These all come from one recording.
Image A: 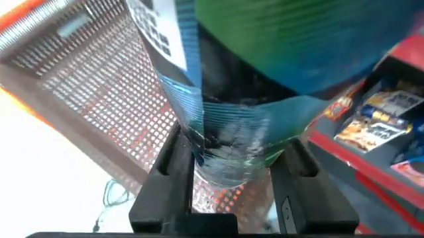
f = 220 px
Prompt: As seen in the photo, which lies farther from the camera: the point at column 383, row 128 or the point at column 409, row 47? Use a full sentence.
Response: Comparing the point at column 383, row 128 with the point at column 409, row 47, the object at greater depth is the point at column 383, row 128.

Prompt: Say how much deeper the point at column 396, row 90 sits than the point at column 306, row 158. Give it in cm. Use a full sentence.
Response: The additional distance from the camera to the point at column 396, row 90, beyond the point at column 306, row 158, is 51.1 cm.

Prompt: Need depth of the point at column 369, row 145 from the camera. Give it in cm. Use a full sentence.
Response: From the lens, the point at column 369, row 145 is about 65.9 cm away.

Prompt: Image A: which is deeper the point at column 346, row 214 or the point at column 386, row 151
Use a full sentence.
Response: Measured from the camera, the farther of the point at column 346, row 214 and the point at column 386, row 151 is the point at column 386, row 151.

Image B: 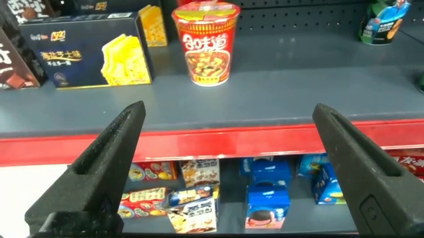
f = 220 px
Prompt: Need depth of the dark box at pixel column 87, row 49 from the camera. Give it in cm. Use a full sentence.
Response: The estimated depth of the dark box at pixel column 87, row 49 from the camera is 31.2 cm.

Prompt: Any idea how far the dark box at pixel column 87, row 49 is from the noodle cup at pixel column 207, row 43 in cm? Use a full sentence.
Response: Measured point to point, the dark box at pixel column 87, row 49 and the noodle cup at pixel column 207, row 43 are 17.3 cm apart.

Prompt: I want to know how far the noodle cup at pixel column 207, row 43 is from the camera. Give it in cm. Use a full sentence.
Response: Looking through the camera, the noodle cup at pixel column 207, row 43 is about 29.1 cm away.

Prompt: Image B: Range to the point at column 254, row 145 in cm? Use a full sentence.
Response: The camera's distance to the point at column 254, row 145 comes out to 28.5 cm.

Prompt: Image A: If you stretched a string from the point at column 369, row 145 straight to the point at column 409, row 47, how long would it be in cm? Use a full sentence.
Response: In the real scene, the point at column 369, row 145 and the point at column 409, row 47 are separated by 38.0 cm, point to point.

